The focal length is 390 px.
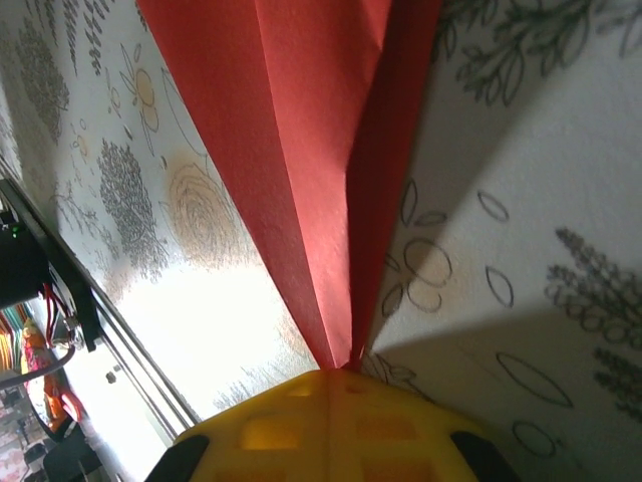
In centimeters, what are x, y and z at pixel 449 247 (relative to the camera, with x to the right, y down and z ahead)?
(2.0, 0.1, 6.1)

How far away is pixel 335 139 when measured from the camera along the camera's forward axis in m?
0.069

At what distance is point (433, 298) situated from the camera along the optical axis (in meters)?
0.066

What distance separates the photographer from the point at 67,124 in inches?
7.03

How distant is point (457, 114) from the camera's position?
0.053 m

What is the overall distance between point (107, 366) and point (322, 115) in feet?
1.077

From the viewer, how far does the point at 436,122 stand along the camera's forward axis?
0.056 metres

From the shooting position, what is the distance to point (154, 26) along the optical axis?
9.7cm

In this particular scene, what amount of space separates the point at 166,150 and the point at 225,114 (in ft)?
0.121

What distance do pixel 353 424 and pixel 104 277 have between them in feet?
0.672

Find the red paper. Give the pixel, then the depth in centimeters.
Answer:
(301, 151), 7.6 centimeters

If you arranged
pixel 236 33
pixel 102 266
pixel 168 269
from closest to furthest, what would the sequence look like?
1. pixel 236 33
2. pixel 168 269
3. pixel 102 266

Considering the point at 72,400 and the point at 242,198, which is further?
the point at 72,400

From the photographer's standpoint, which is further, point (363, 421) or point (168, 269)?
point (168, 269)

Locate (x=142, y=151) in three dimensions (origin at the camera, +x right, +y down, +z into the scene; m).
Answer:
(-0.060, -0.030, 0.130)

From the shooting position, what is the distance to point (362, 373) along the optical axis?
0.086 meters

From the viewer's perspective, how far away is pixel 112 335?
0.262m

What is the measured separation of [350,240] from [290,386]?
1.30 inches
